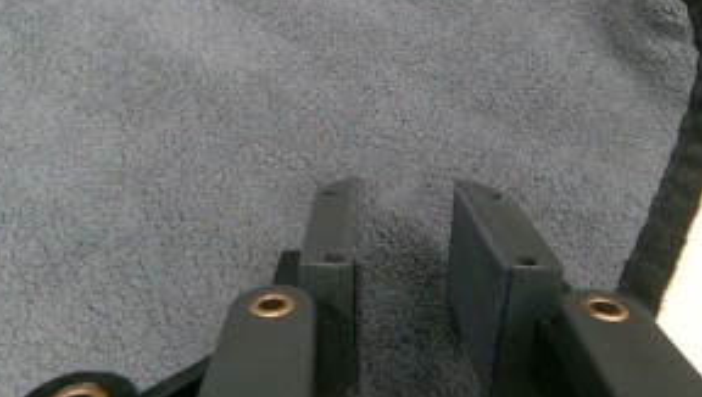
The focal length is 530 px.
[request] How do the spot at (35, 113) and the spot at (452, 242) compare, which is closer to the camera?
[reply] The spot at (452, 242)
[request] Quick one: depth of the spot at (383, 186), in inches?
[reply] Approx. 4.5 inches
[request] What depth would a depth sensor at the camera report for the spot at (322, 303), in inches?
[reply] Approx. 2.9 inches
